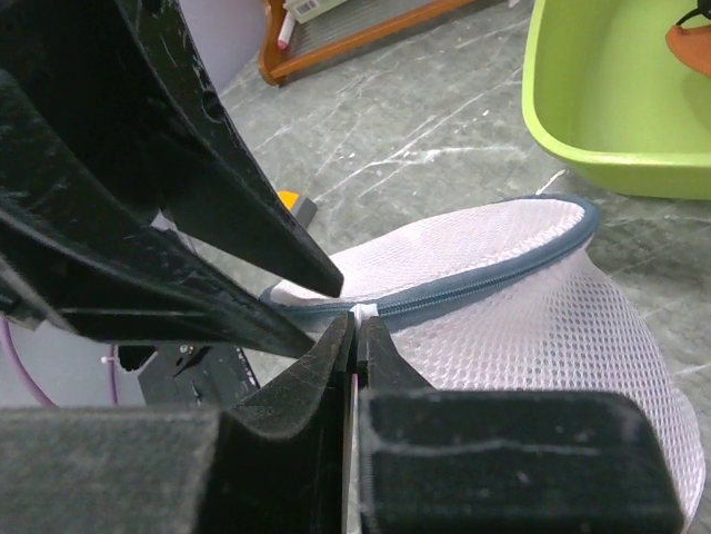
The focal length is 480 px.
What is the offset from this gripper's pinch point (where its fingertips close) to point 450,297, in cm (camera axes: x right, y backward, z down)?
(2.9, -0.5, -0.8)

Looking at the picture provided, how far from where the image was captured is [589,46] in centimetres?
38.6

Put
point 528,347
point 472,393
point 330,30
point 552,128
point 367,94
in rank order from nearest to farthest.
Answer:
point 472,393 < point 528,347 < point 552,128 < point 367,94 < point 330,30

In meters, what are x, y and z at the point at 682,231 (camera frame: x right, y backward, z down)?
(0.216, -0.305, -0.023)

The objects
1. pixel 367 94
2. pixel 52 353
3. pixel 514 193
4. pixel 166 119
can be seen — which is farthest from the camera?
pixel 52 353

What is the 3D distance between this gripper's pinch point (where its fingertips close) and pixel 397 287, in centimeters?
2.2

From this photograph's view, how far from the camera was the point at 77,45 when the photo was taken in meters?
0.12

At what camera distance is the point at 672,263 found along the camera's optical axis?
0.30 meters

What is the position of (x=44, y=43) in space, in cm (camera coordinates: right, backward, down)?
(-7.3, -11.6, -5.3)

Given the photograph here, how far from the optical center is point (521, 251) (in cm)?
16.6

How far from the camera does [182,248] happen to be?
0.14 m

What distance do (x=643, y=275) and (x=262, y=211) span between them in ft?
0.88

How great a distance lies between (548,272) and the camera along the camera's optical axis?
0.557 ft

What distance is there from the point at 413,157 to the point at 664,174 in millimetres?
235

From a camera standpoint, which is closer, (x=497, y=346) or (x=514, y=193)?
(x=497, y=346)

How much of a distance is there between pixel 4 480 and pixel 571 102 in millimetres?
409

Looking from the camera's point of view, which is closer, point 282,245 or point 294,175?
point 282,245

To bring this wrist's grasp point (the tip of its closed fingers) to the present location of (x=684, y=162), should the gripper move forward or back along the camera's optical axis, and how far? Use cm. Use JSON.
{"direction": "forward", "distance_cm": 9.4}

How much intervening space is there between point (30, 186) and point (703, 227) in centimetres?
35.3

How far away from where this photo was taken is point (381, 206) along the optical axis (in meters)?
0.46

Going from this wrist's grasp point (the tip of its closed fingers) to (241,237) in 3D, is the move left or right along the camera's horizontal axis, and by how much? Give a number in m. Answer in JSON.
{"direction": "left", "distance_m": 0.042}

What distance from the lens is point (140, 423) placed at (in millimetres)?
33

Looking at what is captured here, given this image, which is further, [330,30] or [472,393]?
[330,30]

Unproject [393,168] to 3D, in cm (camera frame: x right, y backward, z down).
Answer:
(3.8, -46.6, -9.5)

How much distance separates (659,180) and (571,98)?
0.12 m

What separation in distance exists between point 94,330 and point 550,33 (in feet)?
1.15

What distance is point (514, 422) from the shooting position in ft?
0.10
